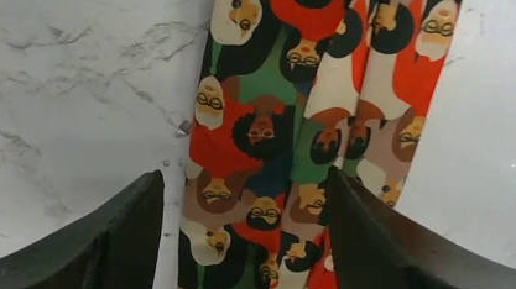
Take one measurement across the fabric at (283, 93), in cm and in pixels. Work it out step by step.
Physical size ≈ 7.2 cm
Edges: (200, 70), (420, 133)
Size in the image = √((420 − 200)² + (133 − 70)²) = 229 px
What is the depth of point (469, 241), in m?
0.19
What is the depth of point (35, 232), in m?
0.17
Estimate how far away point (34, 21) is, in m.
0.14
